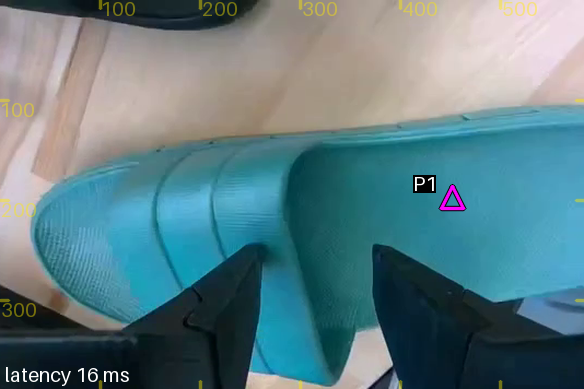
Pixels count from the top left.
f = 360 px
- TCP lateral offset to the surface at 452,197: 2.5 inches right.
